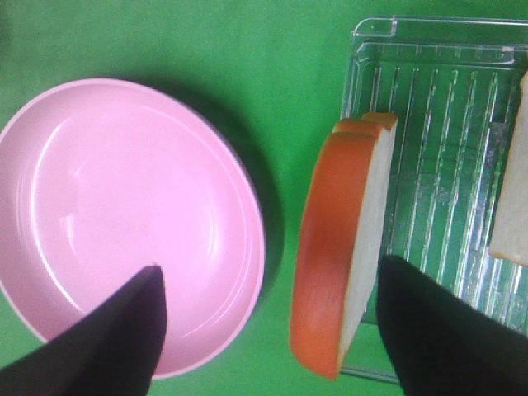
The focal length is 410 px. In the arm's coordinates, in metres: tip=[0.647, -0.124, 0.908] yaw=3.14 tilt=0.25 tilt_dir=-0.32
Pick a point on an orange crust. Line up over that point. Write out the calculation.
Orange crust: pixel (334, 201)
Going straight down, the gripper lands at: (319, 160)
Error right in the picture ~ 0.017 m
Error up in the picture ~ 0.015 m, ignoring height (the point only appears below the landing spot because of the viewpoint)
Picture right, in the arm's axes = (cos(yaw), sin(yaw)) = (cos(3.14), sin(3.14)) = (-1.000, 0.002)
Picture up, in the arm's axes = (-sin(yaw), cos(yaw)) = (-0.002, -1.000)
Move = error right * picture right + error up * picture up = 0.017 * (-1.000, 0.002) + 0.015 * (-0.002, -1.000) = (-0.017, -0.015) m
Goal = tip + move = (0.647, -0.124) + (-0.017, -0.015) = (0.630, -0.139) m
Length of the move = sqrt((-0.017)**2 + (-0.015)**2) = 0.023 m
Lined up before moving (within 0.02 m)? 0.023 >= 0.02, so no
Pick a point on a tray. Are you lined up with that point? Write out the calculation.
Tray: pixel (448, 74)
Going straight down, the gripper lands at: (319, 160)
Error right in the picture ~ 0.076 m
Error up in the picture ~ 0.058 m
Picture right, in the arm's axes = (cos(yaw), sin(yaw)) = (cos(3.14), sin(3.14)) = (-1.000, 0.002)
Picture up, in the arm's axes = (-sin(yaw), cos(yaw)) = (-0.002, -1.000)
Move = error right * picture right + error up * picture up = 0.076 * (-1.000, 0.002) + 0.058 * (-0.002, -1.000) = (-0.076, -0.058) m
Goal = tip + move = (0.647, -0.124) + (-0.076, -0.058) = (0.571, -0.182) m
Length of the move = sqrt((-0.076)**2 + (-0.058)**2) = 0.096 m
Lined up (within 0.02 m)? 0.096 >= 0.02, so no
